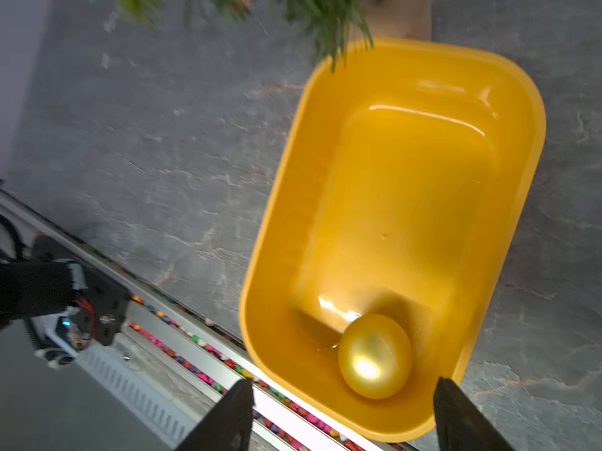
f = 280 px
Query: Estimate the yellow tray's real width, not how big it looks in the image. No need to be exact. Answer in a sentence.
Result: The yellow tray is approximately 166 millimetres in width.
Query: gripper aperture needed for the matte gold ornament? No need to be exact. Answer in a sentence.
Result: A grasp on the matte gold ornament requires a jaw opening of about 57 millimetres.
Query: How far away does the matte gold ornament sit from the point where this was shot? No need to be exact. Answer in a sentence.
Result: Measured from the camera, the matte gold ornament is 203 millimetres away.
